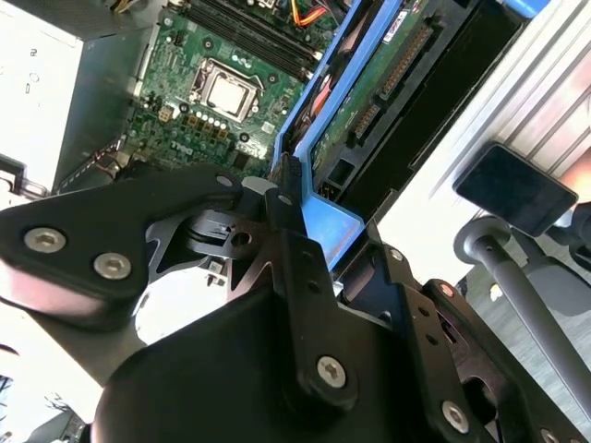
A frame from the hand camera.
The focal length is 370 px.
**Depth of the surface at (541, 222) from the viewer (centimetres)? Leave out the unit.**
50.3

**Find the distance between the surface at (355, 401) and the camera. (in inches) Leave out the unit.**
2.5

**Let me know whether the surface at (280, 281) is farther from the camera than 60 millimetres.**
yes

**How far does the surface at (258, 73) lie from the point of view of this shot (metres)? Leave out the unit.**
0.393

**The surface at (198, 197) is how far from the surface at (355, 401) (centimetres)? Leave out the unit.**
6.2

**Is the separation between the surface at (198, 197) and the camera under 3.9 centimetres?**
no

